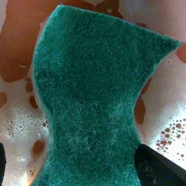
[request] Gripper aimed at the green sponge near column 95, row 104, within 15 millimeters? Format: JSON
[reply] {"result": false}
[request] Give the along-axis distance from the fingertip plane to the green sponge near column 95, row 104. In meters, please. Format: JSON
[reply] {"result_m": 0.008}
